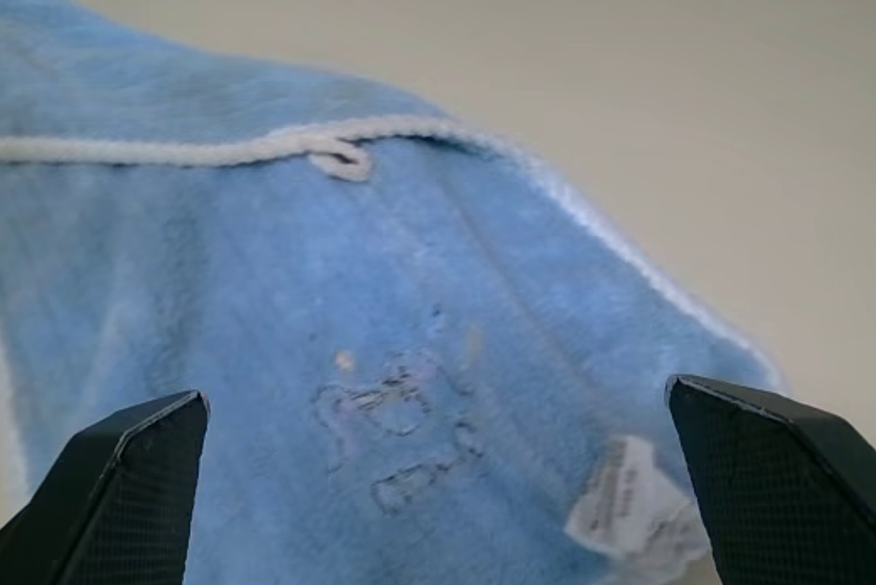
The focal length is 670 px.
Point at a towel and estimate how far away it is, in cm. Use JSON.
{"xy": [433, 353], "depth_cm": 19.7}
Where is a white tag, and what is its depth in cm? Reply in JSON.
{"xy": [627, 501], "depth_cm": 16.1}
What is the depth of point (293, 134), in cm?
27.7
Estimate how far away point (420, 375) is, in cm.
19.3
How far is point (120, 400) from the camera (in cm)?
19.3
